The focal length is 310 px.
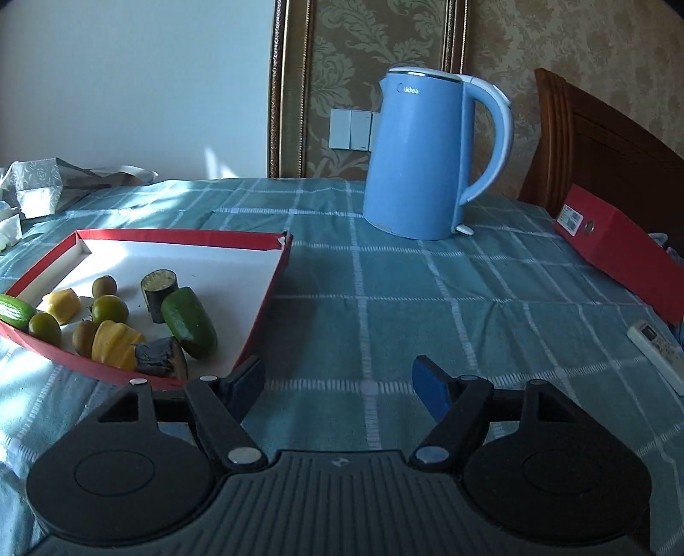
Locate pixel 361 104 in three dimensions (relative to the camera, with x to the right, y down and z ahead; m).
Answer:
(0.048, -0.382, 0.604)

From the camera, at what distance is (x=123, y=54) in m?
0.527

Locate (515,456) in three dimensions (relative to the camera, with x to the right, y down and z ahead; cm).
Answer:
(3.6, 3.5, 5.0)

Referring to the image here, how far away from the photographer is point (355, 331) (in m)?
0.269

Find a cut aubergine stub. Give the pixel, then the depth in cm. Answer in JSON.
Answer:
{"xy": [159, 287], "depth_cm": 24.0}

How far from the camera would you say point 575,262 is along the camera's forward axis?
1.370ft

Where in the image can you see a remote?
(656, 349)

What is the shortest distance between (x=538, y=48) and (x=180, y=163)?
3.283 feet

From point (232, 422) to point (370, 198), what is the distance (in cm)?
42.4

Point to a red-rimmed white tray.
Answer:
[269,282]

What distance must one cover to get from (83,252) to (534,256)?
25.87 inches

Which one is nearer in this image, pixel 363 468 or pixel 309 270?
pixel 363 468

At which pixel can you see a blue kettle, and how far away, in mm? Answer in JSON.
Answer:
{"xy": [421, 154], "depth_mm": 381}

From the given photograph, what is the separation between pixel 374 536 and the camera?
0.037m

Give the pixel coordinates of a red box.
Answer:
[620, 248]

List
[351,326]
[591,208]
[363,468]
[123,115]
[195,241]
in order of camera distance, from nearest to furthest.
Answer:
[363,468] → [351,326] → [195,241] → [591,208] → [123,115]

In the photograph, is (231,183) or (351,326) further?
(231,183)

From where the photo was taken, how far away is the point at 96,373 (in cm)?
18.0

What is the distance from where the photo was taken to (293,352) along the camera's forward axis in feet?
0.801

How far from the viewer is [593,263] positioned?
1.199 feet

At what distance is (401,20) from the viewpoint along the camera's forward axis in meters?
0.496

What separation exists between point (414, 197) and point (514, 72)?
1.886 ft
